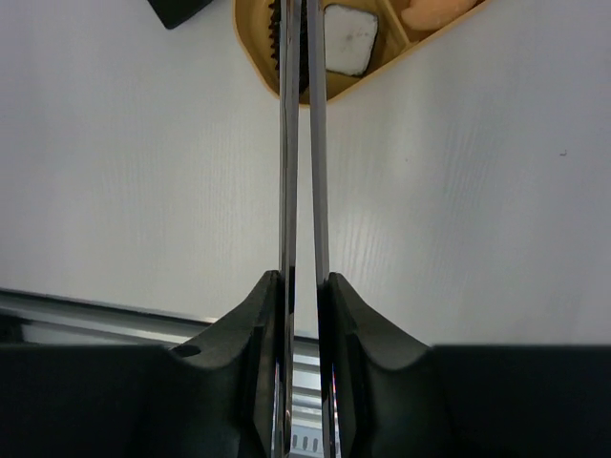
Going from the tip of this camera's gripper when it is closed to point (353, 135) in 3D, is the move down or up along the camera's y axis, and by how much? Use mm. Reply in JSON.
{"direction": "up", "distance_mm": 98}

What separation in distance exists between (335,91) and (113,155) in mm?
206

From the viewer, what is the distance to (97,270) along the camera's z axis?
371mm

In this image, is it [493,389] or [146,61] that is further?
[146,61]

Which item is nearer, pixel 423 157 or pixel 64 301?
pixel 423 157

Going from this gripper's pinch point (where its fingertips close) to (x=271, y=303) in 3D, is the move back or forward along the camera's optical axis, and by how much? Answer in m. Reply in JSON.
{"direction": "back", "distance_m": 0.037}

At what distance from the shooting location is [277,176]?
1.044ft

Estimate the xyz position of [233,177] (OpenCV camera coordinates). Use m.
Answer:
(-0.066, -0.048, 0.324)

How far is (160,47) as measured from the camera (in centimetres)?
29.8

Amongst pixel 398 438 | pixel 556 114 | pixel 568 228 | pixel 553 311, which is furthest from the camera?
pixel 553 311

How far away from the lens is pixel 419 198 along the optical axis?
308 mm

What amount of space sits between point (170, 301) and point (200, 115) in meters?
0.18

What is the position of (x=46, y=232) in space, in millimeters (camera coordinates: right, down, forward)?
(-260, -1, 366)

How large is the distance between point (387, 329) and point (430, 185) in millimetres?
236

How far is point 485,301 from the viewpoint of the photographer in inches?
12.91

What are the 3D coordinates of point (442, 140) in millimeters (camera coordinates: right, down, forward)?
(104, -72, 292)

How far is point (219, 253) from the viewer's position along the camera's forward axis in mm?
348

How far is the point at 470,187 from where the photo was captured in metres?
0.30

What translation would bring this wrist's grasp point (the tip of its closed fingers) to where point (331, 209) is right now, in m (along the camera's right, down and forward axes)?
(0.021, -0.040, 0.171)

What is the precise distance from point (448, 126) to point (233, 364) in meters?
0.28

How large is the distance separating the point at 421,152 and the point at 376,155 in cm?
3.5

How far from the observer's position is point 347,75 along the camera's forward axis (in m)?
0.27

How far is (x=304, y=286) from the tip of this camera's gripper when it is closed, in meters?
0.20

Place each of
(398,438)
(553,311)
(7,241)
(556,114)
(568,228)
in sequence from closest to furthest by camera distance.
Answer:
1. (398,438)
2. (556,114)
3. (568,228)
4. (553,311)
5. (7,241)

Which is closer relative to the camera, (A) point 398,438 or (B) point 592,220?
(A) point 398,438

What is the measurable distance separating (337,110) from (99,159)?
0.714 ft

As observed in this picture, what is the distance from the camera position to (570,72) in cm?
26.6
